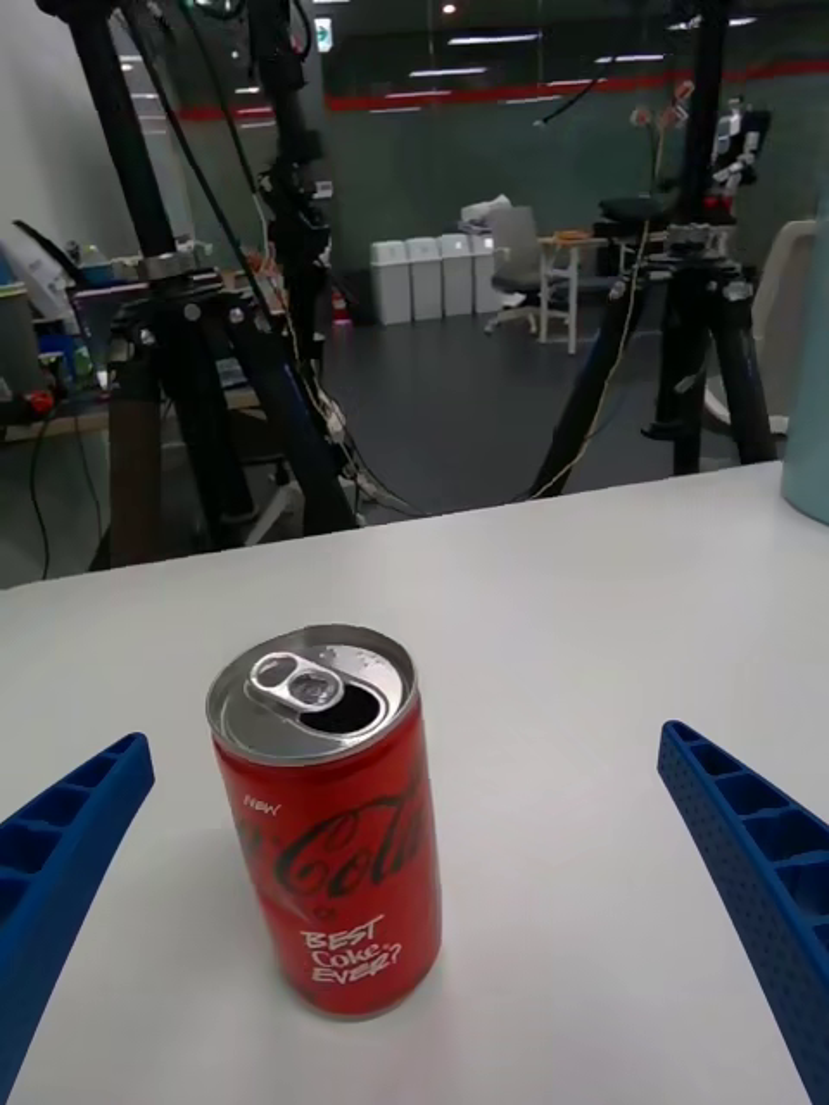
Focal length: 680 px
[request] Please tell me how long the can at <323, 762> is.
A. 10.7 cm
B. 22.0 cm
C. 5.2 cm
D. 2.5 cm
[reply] A. 10.7 cm
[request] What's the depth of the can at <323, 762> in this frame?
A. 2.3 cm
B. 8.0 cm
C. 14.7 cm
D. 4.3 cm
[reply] C. 14.7 cm
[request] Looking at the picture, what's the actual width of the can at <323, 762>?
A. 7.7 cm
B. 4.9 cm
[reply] B. 4.9 cm
